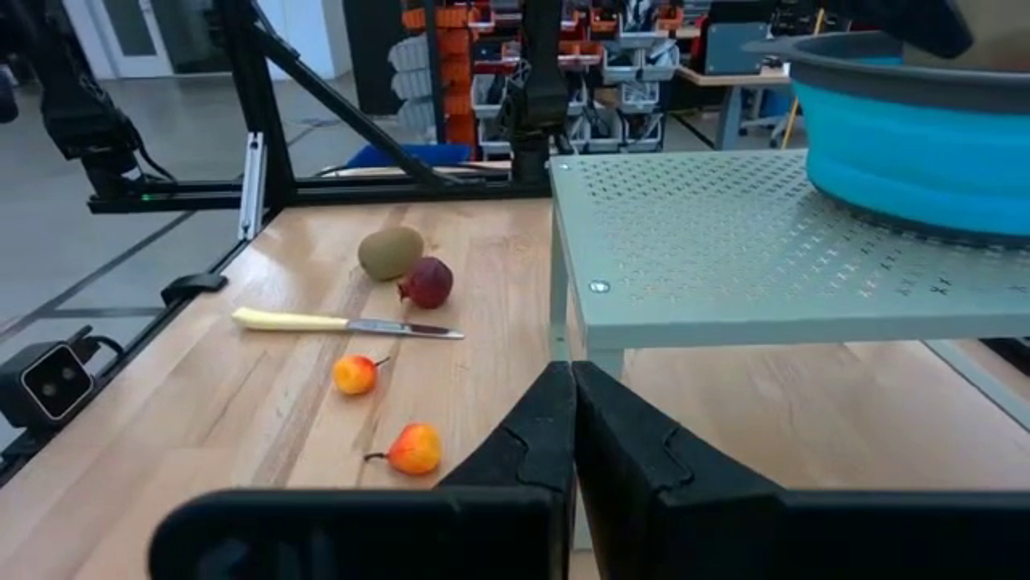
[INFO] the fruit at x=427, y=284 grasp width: 0.044 metres
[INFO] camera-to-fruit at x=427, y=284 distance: 0.487 metres
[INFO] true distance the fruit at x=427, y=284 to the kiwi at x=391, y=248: 0.078 metres
